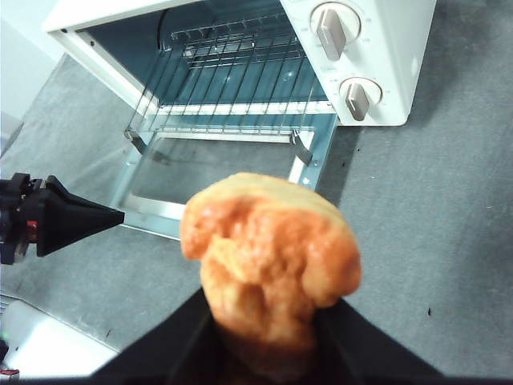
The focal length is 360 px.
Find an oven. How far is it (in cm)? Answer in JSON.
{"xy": [385, 48], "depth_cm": 26.5}
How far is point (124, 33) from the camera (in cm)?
45.7
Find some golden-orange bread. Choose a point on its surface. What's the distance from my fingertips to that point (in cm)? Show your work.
Where the fingertips would meet: at (265, 278), depth: about 12.3 cm
Golden-orange bread: at (268, 257), depth: about 8.2 cm
Forward = object depth - fingertip depth = 8.2 - 12.3 = -4.1 cm
Right of the fingertips: about 0.0 cm
Down from the fingertips: about -1.5 cm
Total distance = sqrt(forward^2 + right^2 + down^2) = sqrt((-4.1)^2 + 0.0^2 + (-1.5)^2) = 4.4 cm
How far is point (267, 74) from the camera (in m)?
0.48
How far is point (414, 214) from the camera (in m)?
0.33
